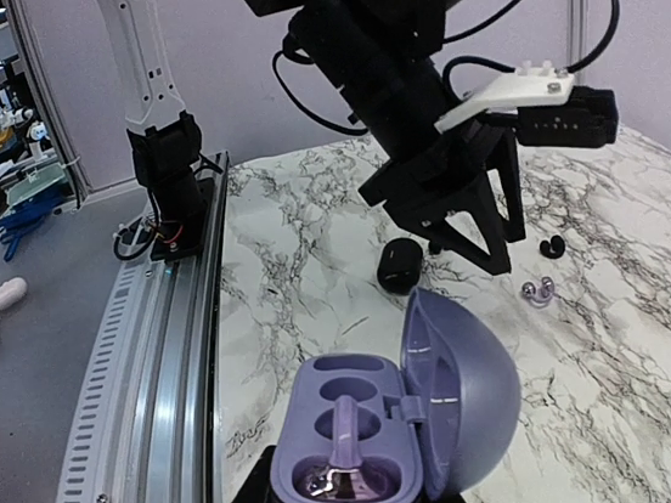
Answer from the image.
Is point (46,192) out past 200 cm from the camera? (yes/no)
no
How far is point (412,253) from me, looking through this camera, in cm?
38.7 cm.
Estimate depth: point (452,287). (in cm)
37.1 cm, roughly.
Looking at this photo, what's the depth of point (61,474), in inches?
Somewhere near 10.3 in.
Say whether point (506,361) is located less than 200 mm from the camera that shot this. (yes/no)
yes
